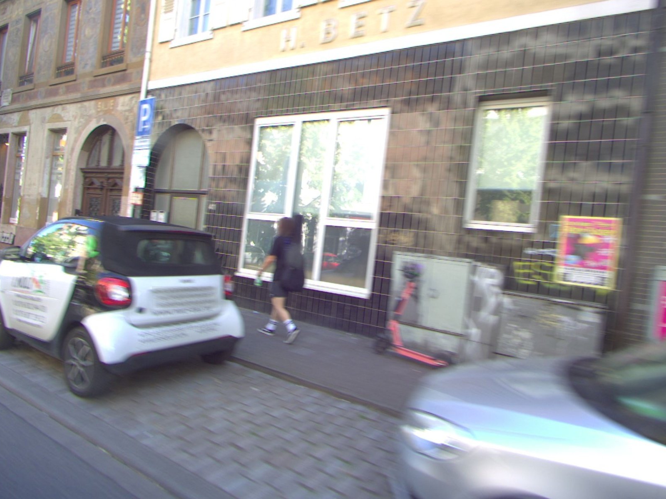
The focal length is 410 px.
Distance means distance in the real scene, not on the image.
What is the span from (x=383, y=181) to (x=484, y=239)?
183cm

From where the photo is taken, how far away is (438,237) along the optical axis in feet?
19.8

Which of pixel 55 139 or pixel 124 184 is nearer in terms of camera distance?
pixel 124 184

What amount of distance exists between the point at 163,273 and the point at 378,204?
3761 mm

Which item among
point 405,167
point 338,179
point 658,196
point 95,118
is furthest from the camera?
point 95,118

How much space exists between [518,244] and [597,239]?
90 centimetres

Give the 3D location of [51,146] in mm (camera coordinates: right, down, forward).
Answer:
(-8569, -3001, 12833)

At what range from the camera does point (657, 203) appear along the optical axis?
186 inches

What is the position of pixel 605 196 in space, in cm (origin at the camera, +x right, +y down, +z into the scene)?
(337, -63, 499)

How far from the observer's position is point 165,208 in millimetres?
10077

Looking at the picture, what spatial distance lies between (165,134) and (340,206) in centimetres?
515

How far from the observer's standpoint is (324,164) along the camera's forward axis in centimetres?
737

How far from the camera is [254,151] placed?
8207 mm

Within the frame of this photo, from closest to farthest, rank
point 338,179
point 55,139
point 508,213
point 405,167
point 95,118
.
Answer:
point 508,213, point 405,167, point 338,179, point 95,118, point 55,139

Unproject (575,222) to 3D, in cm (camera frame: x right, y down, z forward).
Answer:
(308, -33, 514)

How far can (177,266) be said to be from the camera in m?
4.11

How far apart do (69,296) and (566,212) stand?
5.59m

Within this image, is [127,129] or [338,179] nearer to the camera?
[338,179]

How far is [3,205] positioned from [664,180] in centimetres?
1759

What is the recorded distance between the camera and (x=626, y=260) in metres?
4.76

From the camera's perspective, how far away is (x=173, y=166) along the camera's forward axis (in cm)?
989

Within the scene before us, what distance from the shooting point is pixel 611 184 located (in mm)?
4983

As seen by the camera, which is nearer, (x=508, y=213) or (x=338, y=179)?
(x=508, y=213)
